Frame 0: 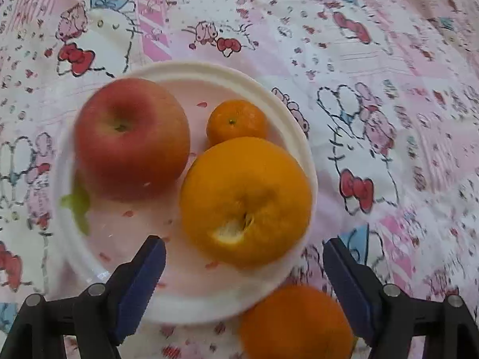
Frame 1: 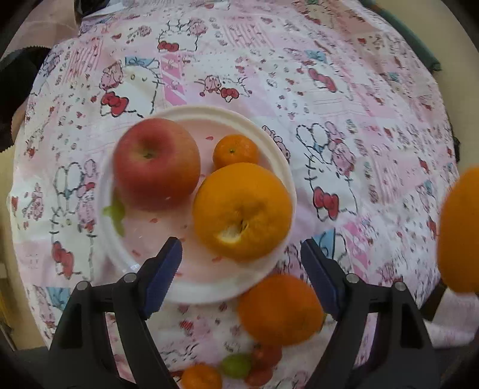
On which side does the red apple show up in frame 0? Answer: Left.
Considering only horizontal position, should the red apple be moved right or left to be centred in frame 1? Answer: Right.
